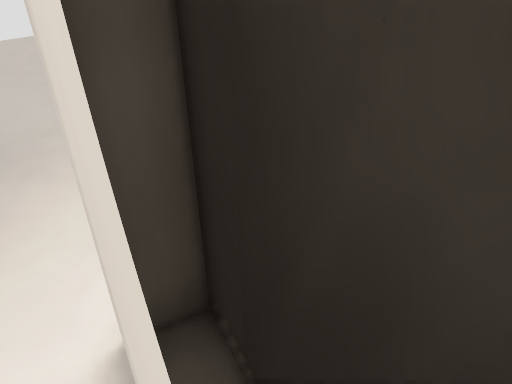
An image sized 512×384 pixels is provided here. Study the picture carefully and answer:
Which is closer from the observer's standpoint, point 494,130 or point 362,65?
point 494,130

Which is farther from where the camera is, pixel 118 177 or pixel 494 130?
pixel 118 177

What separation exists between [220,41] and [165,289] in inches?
9.39

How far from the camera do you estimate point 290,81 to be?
0.17 metres

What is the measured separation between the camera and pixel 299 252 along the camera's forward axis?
0.692 ft

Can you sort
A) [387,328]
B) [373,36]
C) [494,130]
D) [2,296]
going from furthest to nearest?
1. [2,296]
2. [387,328]
3. [373,36]
4. [494,130]

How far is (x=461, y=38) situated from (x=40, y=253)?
0.50 m

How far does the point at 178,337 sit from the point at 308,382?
0.20 m

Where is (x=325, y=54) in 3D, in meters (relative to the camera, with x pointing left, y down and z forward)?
(-0.022, -0.043, 0.149)

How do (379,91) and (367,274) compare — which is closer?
(379,91)

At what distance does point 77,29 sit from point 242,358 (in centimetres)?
25.9

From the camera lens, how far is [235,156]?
0.26 m

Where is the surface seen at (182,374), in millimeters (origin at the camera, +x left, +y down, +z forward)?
(60, 148, 388)

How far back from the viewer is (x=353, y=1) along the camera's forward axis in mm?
130

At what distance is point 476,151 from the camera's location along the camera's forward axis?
105mm

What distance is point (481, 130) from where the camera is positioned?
102mm

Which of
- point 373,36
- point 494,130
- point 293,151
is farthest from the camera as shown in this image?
point 293,151

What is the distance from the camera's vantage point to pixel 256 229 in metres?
0.26

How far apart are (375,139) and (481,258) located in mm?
44

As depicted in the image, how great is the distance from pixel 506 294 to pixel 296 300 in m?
0.13

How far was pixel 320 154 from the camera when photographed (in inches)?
6.68

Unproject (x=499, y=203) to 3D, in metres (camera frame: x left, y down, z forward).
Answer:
(-0.052, 0.002, 0.103)

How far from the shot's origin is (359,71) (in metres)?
0.14
